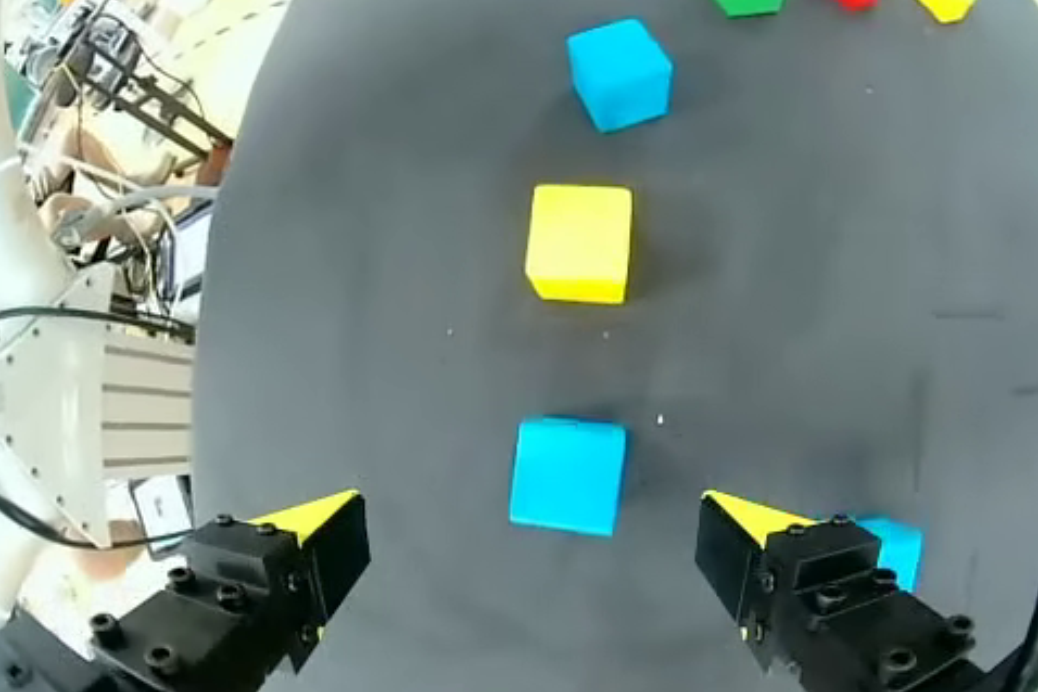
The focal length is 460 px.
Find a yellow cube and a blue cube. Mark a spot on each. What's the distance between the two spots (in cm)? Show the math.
Yellow cube: pixel (583, 246), depth ≈ 13.2 cm
Blue cube: pixel (567, 476), depth ≈ 12.4 cm
Offset in the image plane ≈ 6.6 cm
Depth offset = 13.2 − 12.4 = 0.8 cm
Straight-line distance = √(offset in the image plane² + depth offset²) = √(6.6² + 0.8²) = 6.6 cm
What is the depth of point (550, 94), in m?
0.176
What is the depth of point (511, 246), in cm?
16.8
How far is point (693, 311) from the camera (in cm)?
15.5
